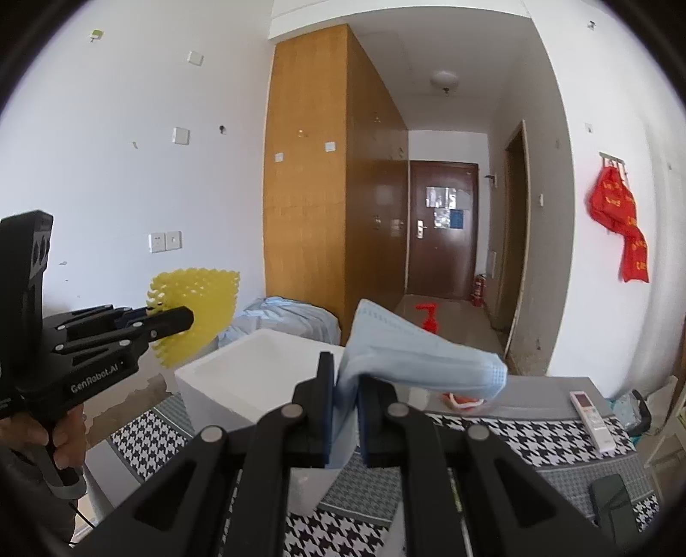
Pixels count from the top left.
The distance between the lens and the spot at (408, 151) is 336 cm.
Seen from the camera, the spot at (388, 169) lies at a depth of 230 cm.
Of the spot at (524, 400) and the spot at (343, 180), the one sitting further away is the spot at (343, 180).
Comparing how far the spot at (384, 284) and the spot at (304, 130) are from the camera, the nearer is the spot at (304, 130).
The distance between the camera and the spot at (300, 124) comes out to 138 cm.
